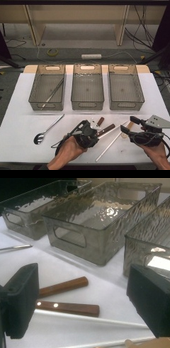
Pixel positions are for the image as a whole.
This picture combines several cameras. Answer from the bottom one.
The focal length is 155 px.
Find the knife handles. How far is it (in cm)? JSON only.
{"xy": [68, 308], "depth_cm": 21.6}
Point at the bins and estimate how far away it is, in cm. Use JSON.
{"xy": [96, 220], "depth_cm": 43.5}
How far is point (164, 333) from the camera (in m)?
0.07
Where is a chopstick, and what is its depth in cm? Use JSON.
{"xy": [96, 319], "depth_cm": 20.7}
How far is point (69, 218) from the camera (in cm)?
38.9
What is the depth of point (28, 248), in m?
0.38
